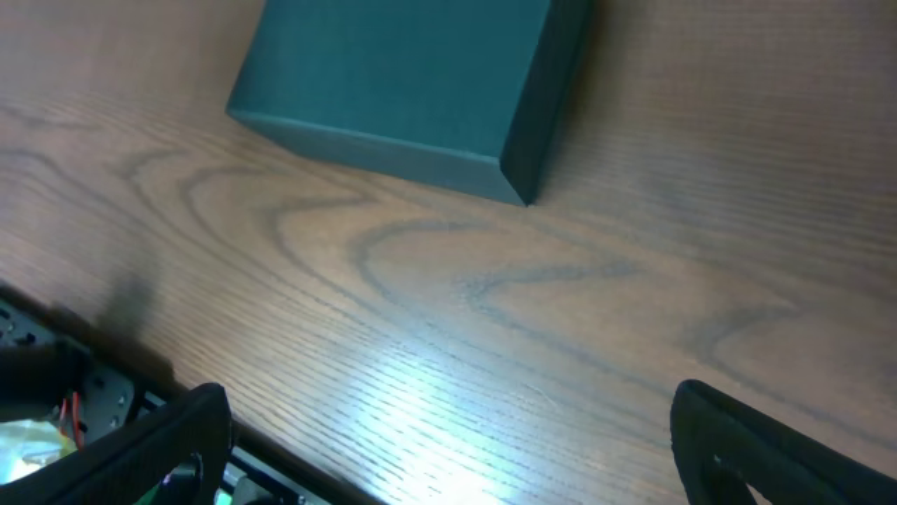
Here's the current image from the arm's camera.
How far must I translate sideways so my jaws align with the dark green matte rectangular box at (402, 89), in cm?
left: 2.4 cm
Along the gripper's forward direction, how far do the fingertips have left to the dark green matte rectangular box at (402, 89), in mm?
approximately 195 mm
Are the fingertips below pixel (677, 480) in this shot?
no
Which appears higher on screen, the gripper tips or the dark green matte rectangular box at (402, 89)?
the dark green matte rectangular box at (402, 89)
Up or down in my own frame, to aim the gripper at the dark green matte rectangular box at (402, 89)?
up
